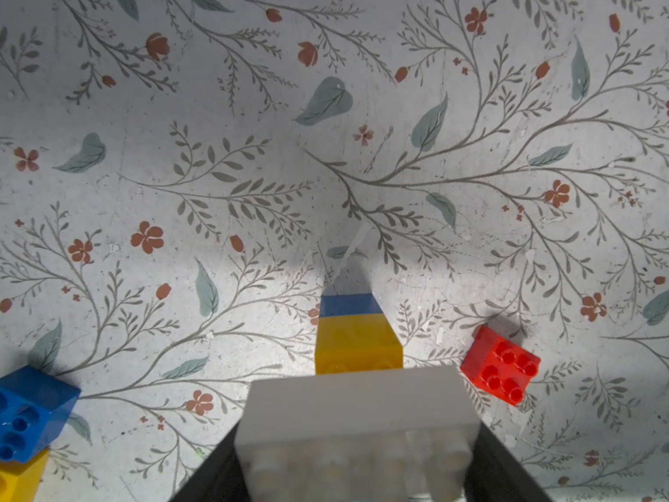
Query: What depth would a depth sensor at the camera report for the yellow brick at (x=358, y=348)? (Unit: millimetres)
Result: 115
Query: What left-right shift would put the TCP in line with the blue brick at (x=349, y=303)? (Unit: millimetres)
Result: 4 left
Query: What forward distance along the gripper's pointing direction separates the fingertips from the blue brick at (x=349, y=303)? (Unit: millimetres)
Result: 72
